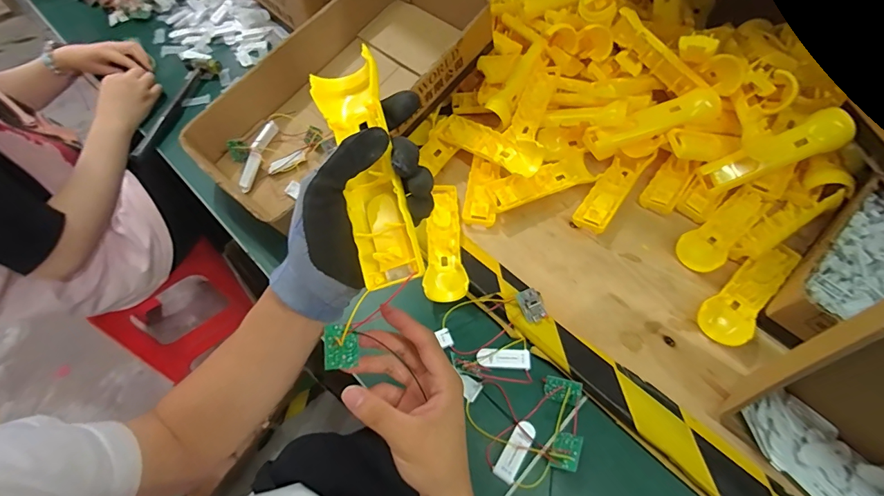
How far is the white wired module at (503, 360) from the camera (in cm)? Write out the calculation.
Edge pixels: (476, 358), (530, 360)
Real size ≈ 6.0 cm
Apparent size = √((530 − 476)² + (360 − 358)²) = 54 px
Focal length ≈ 410 px
Depth = focal length × real size / apparent size = 410 × 6.0 / 54 = 45.6 cm
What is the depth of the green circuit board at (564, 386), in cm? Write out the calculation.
Edge pixels: (543, 386), (581, 395)
Real size ≈ 4.1 cm
Apparent size = √((581 − 543)² + (395 − 386)²) = 39 px
Depth = focal length × real size / apparent size = 410 × 4.1 / 39 = 43.1 cm
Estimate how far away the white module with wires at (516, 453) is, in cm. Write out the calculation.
Edge pixels: (530, 423), (500, 479)
Real size ≈ 6.3 cm
Apparent size = √((530 − 500)² + (479 − 423)²) = 64 px
Depth = focal length × real size / apparent size = 410 × 6.3 / 64 = 40.4 cm
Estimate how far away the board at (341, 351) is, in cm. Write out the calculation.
Edge pixels: (341, 324), (341, 370)
Real size ≈ 3.6 cm
Apparent size = 370 − 324 = 46 px
Depth = focal length × real size / apparent size = 410 × 3.6 / 46 = 32.1 cm
